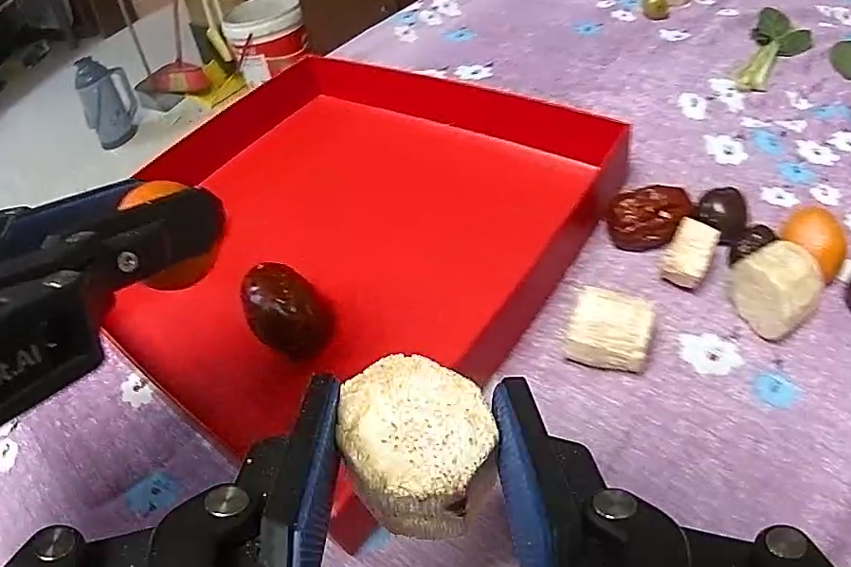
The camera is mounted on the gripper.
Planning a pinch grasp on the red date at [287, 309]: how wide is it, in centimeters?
Around 3.2cm.
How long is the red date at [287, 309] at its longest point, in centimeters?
Around 4.7cm.
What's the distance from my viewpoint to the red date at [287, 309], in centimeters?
Around 23.1cm.
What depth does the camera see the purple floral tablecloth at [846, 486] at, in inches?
Around 6.1in.
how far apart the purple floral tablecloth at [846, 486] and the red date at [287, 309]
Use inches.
Around 9.1in.
